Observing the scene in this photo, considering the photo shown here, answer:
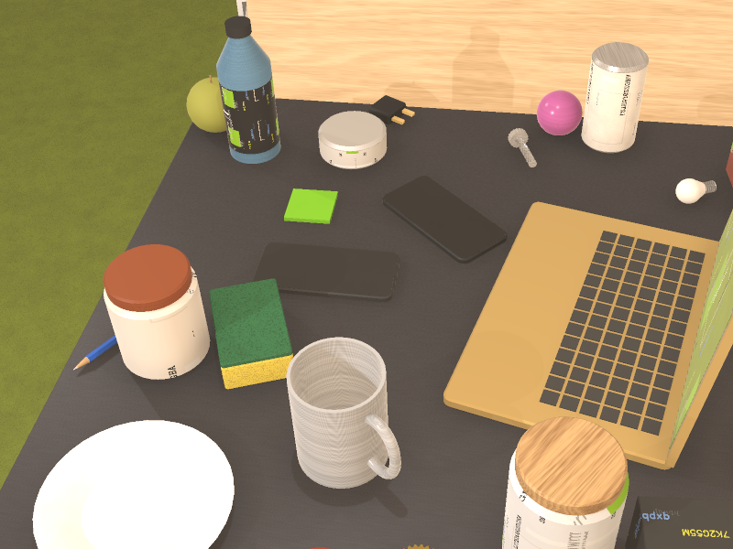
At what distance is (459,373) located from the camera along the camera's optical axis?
958 millimetres

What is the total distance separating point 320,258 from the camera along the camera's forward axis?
1.094 m

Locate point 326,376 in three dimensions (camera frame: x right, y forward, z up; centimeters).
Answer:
(-3.6, 89.7, -9.3)

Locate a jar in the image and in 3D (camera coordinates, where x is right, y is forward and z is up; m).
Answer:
(156, 311), at (-0.196, 0.919, -0.035)

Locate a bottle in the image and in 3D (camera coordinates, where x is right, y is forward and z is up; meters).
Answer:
[247,95], at (-0.141, 1.172, 0.213)

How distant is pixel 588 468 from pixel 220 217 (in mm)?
591

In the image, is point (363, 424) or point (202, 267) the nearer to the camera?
point (363, 424)

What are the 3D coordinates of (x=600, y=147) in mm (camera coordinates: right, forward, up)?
(290, 1221, 157)

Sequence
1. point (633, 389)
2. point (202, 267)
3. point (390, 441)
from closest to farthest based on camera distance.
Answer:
point (390, 441)
point (633, 389)
point (202, 267)

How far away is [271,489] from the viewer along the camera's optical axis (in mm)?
882

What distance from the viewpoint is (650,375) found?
3.101ft

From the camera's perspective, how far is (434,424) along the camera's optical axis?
0.929 metres

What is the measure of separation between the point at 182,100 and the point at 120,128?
8.69 inches

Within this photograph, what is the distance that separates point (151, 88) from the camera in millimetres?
3110

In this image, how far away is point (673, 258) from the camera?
1064mm

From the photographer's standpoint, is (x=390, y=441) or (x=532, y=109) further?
(x=532, y=109)

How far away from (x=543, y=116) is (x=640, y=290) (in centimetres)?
30.0

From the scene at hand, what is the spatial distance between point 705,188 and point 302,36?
2.337ft

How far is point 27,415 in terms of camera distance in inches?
84.83
